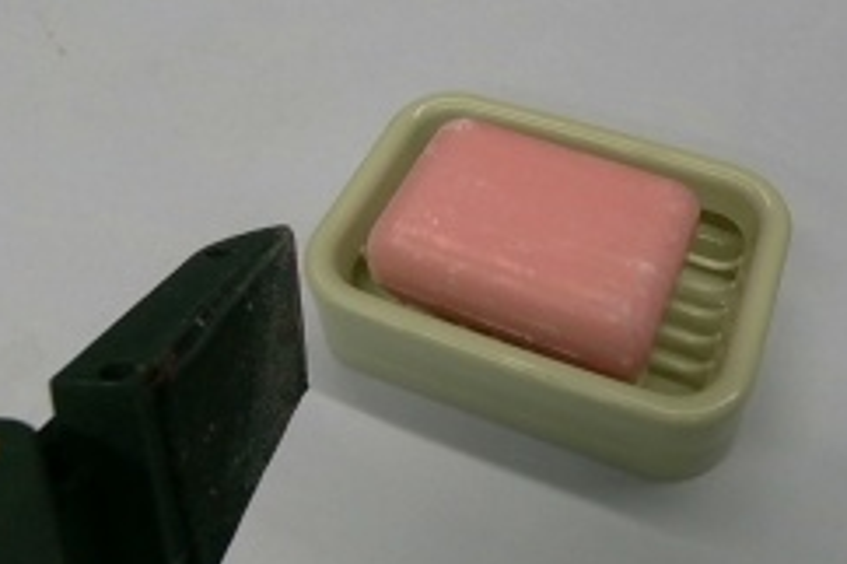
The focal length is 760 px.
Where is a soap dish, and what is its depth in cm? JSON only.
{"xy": [656, 425], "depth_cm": 17.9}
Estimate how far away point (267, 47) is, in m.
0.30
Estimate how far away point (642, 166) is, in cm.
22.5
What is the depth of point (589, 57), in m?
0.30
